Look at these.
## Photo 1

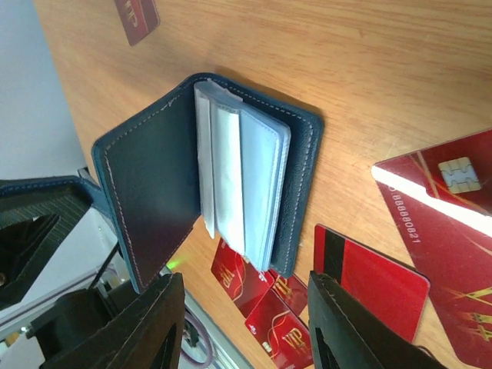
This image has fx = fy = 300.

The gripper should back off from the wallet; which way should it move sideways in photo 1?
right
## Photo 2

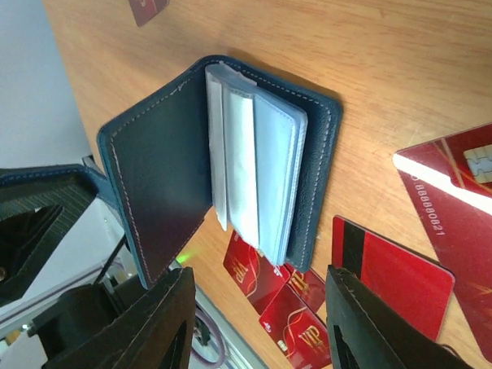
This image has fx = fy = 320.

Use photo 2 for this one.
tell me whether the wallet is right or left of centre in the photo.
left
